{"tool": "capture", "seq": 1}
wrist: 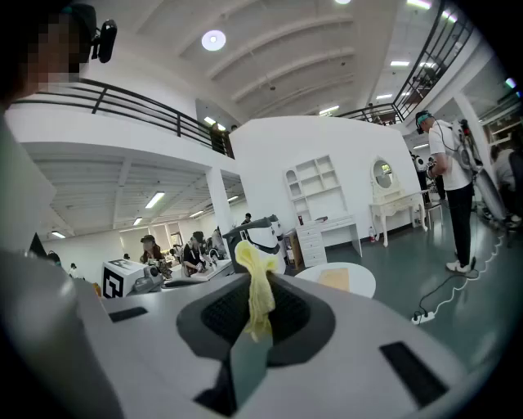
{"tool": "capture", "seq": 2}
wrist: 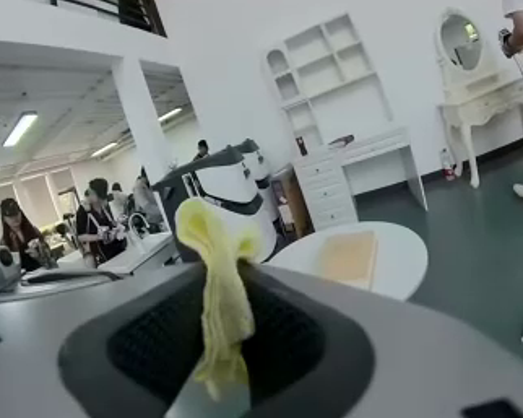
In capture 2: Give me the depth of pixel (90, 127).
Around 4.08 metres

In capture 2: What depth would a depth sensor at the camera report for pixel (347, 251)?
Around 0.70 metres

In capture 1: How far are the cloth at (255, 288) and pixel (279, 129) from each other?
Around 3.23 metres

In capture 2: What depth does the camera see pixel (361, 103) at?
Around 2.29 metres

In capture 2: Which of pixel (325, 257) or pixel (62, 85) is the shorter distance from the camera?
Pixel (325, 257)

